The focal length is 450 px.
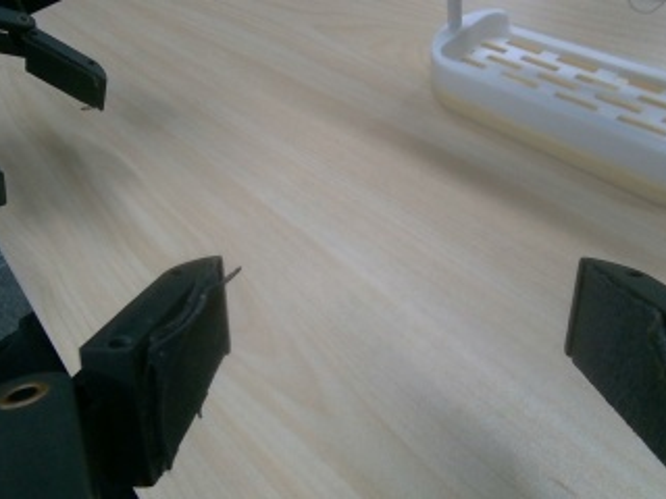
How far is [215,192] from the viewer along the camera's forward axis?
23.9 centimetres

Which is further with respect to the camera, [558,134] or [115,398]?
[558,134]

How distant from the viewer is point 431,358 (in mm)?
161

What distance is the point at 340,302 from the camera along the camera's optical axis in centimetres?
18.4

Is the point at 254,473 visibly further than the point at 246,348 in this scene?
No

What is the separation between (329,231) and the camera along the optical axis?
206mm

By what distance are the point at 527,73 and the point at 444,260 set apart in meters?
0.119

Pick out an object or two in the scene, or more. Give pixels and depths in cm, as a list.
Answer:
- rack (621, 102): 20.3 cm

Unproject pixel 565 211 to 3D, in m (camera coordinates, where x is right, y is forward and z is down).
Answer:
(0.099, 0.187, -0.016)

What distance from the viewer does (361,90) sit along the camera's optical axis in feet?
0.877

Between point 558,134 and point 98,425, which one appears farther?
point 558,134

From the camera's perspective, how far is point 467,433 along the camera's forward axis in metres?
0.144

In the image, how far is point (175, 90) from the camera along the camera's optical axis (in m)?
0.308

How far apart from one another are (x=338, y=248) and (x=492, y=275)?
0.066m

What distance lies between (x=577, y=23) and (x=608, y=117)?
12.4 cm

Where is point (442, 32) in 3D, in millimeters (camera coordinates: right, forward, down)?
(59, 242, -118)

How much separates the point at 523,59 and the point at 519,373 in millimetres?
174

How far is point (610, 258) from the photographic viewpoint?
6.66 inches
